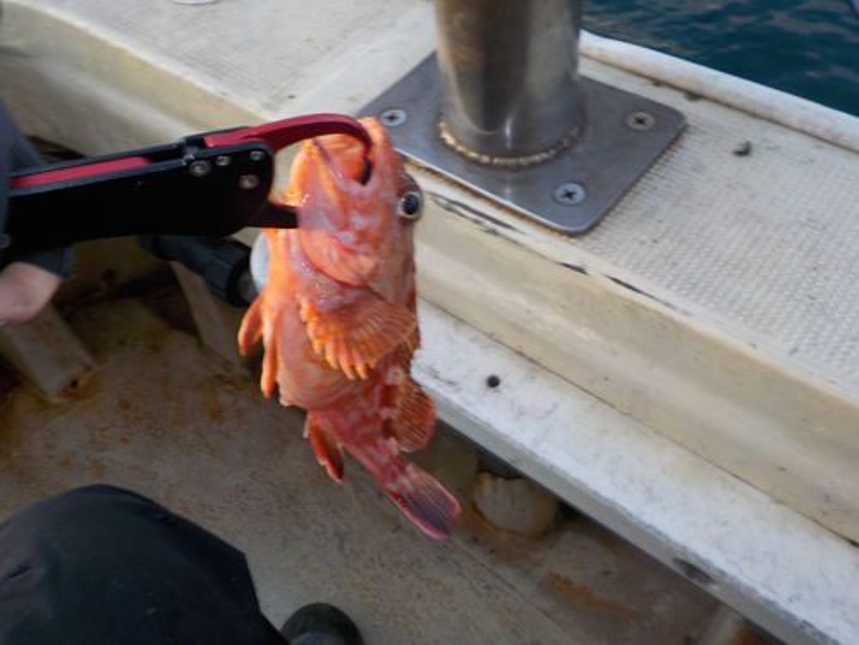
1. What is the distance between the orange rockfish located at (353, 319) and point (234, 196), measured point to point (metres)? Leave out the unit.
0.082
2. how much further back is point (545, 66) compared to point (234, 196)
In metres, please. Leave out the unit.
0.187
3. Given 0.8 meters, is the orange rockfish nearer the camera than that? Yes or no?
yes
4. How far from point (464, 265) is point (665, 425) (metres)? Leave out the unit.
0.163
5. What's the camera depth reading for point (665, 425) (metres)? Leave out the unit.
0.608
